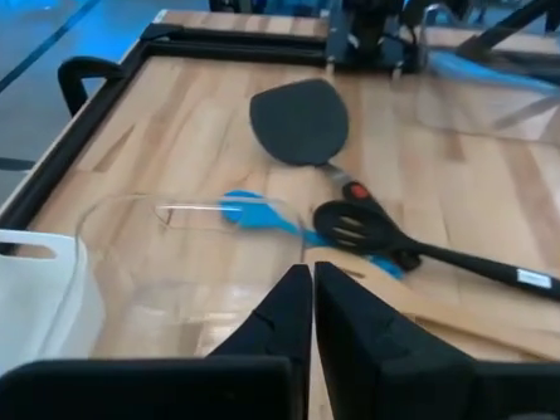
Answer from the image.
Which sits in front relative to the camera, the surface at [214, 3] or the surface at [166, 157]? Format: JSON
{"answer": "surface at [166, 157]"}
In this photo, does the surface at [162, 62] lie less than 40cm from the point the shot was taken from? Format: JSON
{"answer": false}
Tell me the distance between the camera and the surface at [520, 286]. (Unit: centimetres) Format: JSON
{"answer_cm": 38.0}
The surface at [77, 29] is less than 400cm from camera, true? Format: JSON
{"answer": true}
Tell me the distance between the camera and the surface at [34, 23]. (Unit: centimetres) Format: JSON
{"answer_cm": 272.0}
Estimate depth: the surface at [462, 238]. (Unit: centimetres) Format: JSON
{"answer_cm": 43.3}
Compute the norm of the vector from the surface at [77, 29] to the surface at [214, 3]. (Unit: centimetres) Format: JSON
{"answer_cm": 101.1}
